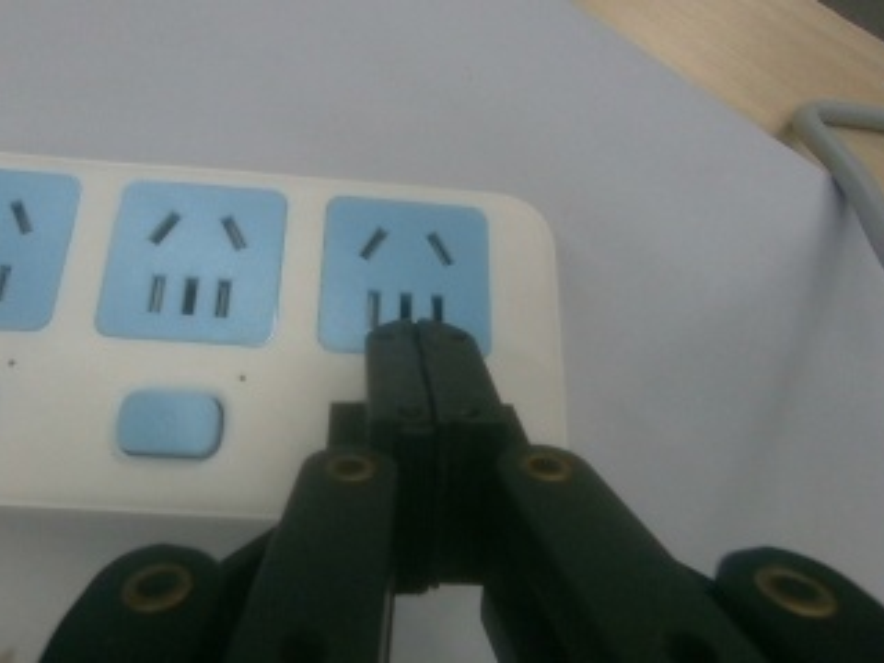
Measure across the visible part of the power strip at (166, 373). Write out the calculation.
Physical span ≈ 6.9 cm
Edges: (160, 513), (177, 168)
Span in pixels = sqrt((177 - 160)^2 + (513 - 168)^2) = 345 px
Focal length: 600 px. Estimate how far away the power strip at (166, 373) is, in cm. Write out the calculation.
Depth = focal length * physical span / span in pixels = 600 * 6.9 / 345 = 12.0 cm
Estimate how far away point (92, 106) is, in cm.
16.5
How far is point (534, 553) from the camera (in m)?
0.061
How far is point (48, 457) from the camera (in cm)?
10.5
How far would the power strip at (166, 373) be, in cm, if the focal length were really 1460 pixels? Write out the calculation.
Depth = focal length * physical span / span in pixels = 1460 * 6.9 / 345 = 29.2 cm
